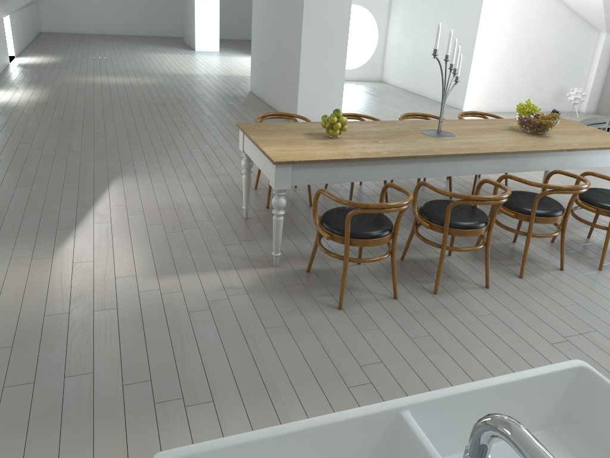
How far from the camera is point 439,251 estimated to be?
413 cm

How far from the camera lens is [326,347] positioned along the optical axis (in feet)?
9.54

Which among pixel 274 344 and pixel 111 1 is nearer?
pixel 274 344

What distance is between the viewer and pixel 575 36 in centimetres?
962

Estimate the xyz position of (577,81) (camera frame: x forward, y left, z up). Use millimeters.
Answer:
(10054, -5189, 2494)

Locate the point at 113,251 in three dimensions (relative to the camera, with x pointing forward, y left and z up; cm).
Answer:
(377, 137, -27)

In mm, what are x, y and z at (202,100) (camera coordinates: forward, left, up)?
(8903, 1733, 1897)

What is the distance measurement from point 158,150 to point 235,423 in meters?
4.31

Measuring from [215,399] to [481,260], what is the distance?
94.2 inches

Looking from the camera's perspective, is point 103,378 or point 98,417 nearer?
point 98,417

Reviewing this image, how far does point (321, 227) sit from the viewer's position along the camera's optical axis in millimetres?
3319

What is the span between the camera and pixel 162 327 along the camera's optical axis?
2977 mm

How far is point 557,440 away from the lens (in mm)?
1225

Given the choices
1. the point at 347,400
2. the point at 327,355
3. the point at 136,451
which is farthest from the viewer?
the point at 327,355

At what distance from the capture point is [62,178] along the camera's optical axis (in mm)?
5059

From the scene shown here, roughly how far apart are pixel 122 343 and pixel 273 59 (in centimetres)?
649

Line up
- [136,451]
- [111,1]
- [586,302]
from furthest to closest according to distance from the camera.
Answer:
[111,1] → [586,302] → [136,451]

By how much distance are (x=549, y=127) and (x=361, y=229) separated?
86.9 inches

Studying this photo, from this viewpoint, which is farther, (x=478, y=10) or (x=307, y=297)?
(x=478, y=10)

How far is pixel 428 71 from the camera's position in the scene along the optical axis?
34.6 ft

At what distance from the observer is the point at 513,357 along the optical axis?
294 centimetres

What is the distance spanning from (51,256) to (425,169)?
106 inches

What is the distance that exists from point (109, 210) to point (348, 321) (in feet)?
7.80
